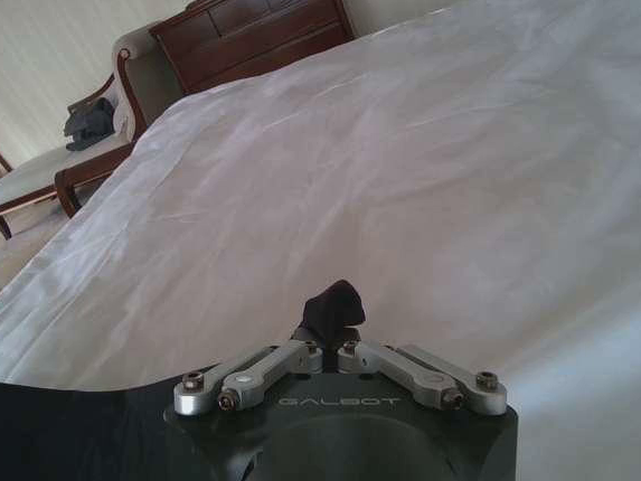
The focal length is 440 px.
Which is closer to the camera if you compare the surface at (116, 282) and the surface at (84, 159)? surface at (116, 282)
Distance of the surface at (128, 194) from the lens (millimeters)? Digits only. 843
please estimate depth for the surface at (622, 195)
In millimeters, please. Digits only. 362
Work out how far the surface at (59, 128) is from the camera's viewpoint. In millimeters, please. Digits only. 3585
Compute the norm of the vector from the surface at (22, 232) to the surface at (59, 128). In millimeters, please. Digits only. 933
